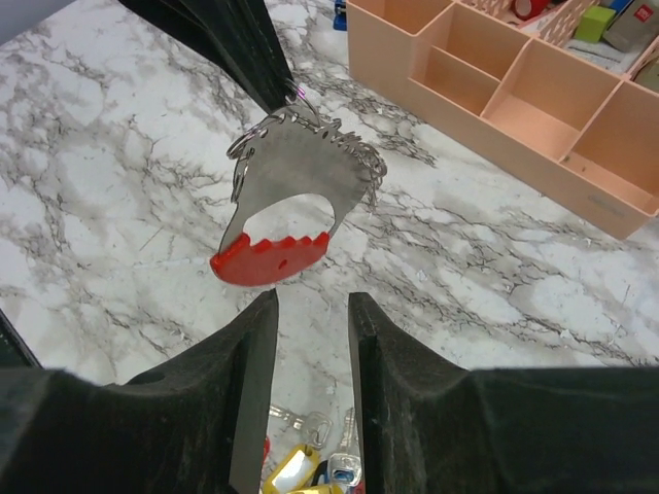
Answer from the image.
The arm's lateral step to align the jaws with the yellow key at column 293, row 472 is 0.020 m left.
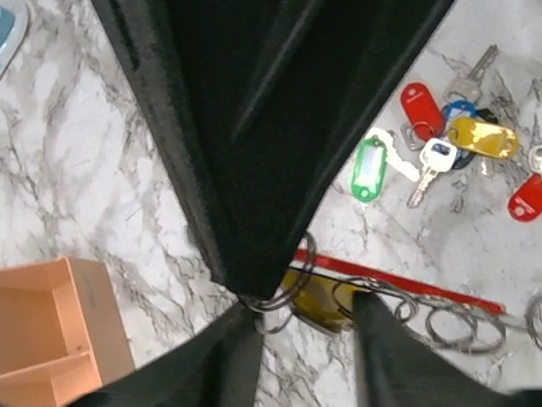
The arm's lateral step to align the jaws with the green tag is 0.036 m right.
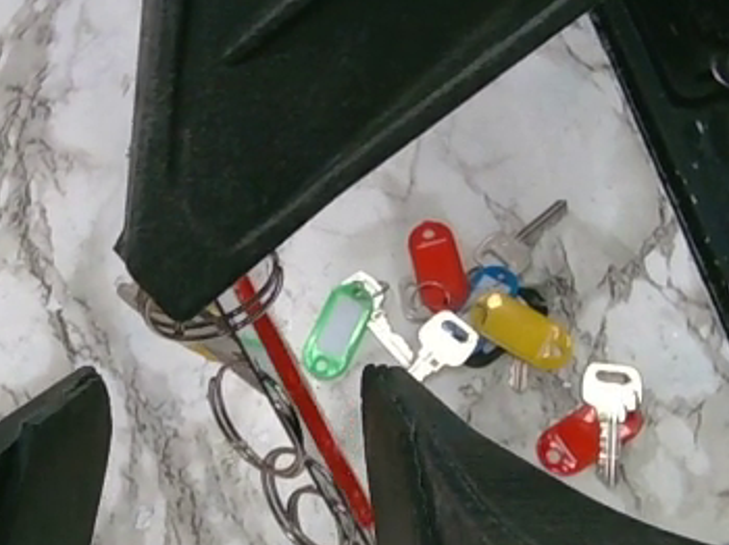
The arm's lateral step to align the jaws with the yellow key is 0.113 m right.
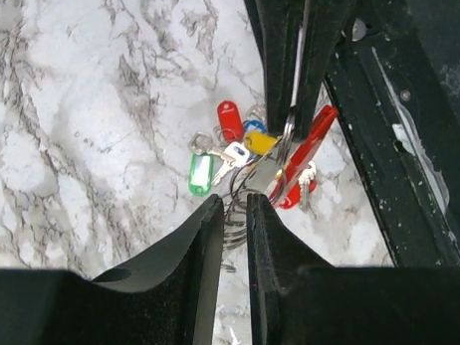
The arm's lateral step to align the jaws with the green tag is 0.046 m left.
